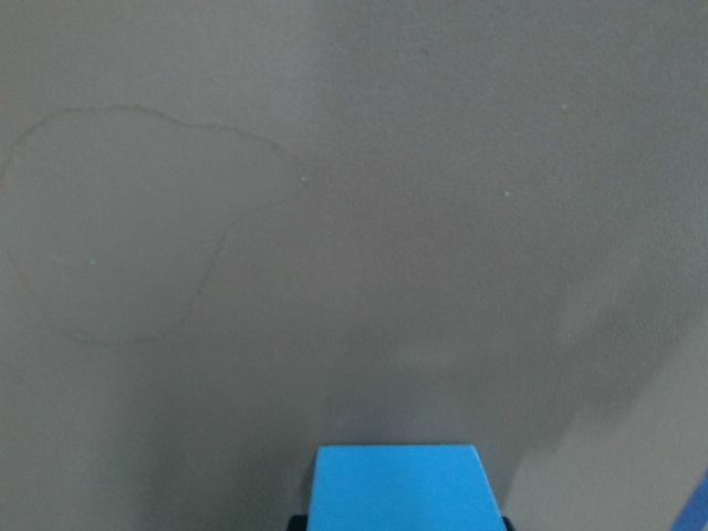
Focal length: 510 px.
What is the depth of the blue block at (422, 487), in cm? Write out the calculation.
Physical size: about 4.8 cm
Endpoints: (313, 487), (489, 487)
Size in pixels = 489 - 313 = 176 px
Distance from the camera = focal length * physical size / size in pixels = 510 * 4.8 / 176 = 13.9 cm
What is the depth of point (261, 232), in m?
0.146
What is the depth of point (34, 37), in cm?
13.3
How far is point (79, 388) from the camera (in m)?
0.159
